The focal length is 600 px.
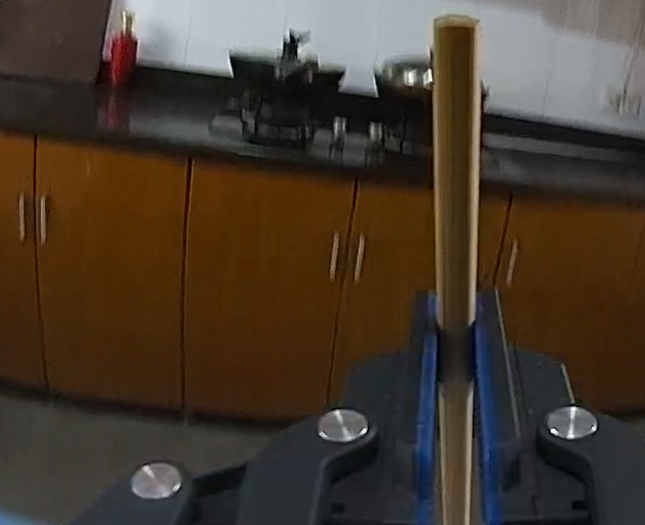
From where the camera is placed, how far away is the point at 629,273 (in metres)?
1.448

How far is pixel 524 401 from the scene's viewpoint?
3.54 inches

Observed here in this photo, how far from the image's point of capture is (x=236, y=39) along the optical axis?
1697 mm

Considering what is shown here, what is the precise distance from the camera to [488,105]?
1.814 m

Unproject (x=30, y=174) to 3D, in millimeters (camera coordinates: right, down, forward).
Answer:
(-675, -169, 1255)

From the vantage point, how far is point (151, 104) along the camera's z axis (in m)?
1.535

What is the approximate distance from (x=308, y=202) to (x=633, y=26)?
1.335 meters

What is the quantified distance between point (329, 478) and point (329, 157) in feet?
4.123

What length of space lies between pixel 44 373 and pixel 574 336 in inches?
55.11

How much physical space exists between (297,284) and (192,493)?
1.312 meters

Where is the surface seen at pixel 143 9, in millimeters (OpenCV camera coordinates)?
(-568, -723, 1647)

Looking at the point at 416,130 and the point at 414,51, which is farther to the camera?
the point at 414,51

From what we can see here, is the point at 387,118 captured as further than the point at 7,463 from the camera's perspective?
Yes

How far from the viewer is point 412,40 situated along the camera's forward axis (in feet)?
5.667

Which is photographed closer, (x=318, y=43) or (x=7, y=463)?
(x=7, y=463)

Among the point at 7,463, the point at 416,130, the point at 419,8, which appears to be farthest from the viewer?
the point at 419,8

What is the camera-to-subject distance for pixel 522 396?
9.1 centimetres

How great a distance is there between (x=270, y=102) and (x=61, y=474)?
1.041 metres

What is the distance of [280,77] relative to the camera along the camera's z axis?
1360mm

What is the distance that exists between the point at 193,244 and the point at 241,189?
6.69 inches

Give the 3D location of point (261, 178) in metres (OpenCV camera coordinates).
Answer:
(-0.134, -0.178, 1.294)

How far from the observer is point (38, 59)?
1.615 metres

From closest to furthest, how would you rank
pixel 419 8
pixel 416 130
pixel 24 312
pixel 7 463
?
pixel 7 463
pixel 24 312
pixel 416 130
pixel 419 8
